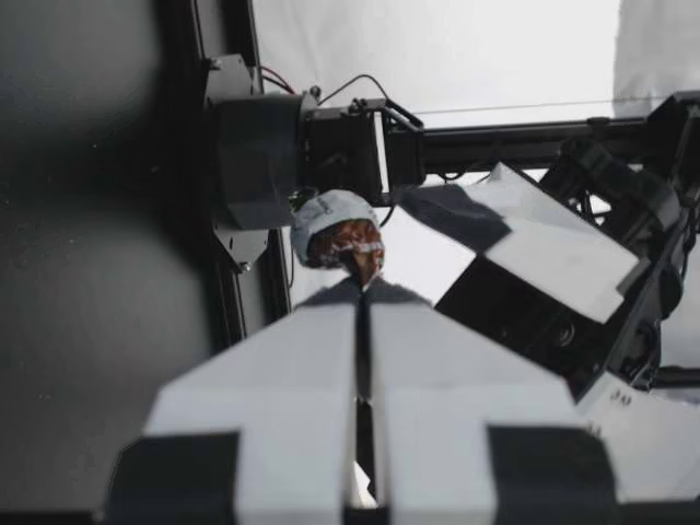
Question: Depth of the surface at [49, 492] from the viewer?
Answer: Estimated at 0.392 m.

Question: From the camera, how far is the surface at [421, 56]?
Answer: 1.037 m.

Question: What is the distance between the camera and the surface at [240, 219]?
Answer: Its depth is about 0.640 m.

